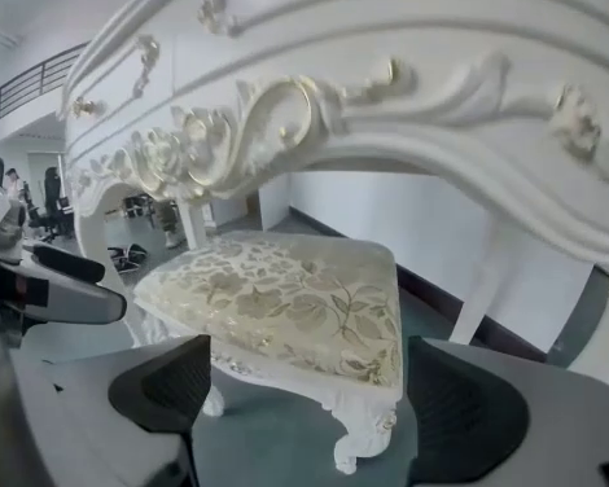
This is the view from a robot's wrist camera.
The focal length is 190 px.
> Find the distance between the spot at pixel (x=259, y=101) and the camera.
9.9 cm
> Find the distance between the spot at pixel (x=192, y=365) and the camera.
6.3 cm
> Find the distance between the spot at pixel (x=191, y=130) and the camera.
12.5 cm
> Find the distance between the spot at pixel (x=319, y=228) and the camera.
168.7 cm
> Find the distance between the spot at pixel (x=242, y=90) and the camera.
10.0 cm
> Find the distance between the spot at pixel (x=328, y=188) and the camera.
143.9 cm
